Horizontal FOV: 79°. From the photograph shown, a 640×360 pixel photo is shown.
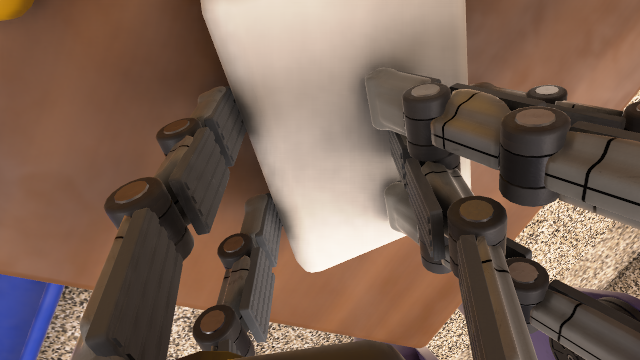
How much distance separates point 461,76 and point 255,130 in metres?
0.090

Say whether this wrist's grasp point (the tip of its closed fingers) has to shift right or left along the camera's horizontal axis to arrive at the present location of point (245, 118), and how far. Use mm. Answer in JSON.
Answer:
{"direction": "left", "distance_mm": 31}

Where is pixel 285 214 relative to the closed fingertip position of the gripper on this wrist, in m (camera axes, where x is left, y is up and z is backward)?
(0.017, -0.018, -0.019)

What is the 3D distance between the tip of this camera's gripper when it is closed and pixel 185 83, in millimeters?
77

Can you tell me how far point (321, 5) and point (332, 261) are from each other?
0.116 metres

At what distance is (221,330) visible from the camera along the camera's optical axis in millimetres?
123

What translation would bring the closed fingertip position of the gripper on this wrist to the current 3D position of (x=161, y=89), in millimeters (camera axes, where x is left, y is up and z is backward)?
(72, 38, -18)

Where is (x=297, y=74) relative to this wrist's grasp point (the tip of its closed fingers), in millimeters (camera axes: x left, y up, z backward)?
(10, 36, 12)

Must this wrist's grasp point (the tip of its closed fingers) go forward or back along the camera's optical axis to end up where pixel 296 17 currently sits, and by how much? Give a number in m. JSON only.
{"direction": "back", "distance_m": 0.022}

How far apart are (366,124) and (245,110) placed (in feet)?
0.163

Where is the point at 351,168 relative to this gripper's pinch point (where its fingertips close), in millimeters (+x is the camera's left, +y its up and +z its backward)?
(-12, 2, -14)

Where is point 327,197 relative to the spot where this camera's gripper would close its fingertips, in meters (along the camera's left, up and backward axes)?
(-0.002, -0.010, -0.018)

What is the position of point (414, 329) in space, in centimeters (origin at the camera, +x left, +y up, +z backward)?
(-7.6, -12.0, -31.1)

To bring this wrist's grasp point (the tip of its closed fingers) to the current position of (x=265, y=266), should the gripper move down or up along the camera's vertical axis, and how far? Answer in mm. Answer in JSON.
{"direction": "down", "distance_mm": 37}

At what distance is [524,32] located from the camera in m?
0.208

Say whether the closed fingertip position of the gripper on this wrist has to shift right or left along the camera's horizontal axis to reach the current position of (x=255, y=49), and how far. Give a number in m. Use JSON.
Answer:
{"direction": "left", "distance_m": 0.024}

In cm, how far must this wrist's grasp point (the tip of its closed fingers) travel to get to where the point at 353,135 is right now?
2.1

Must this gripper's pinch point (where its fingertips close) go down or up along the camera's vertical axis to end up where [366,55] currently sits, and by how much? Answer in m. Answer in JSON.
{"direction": "up", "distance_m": 0.045}

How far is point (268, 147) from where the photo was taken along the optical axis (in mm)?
153

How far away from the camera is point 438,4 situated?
0.146 metres
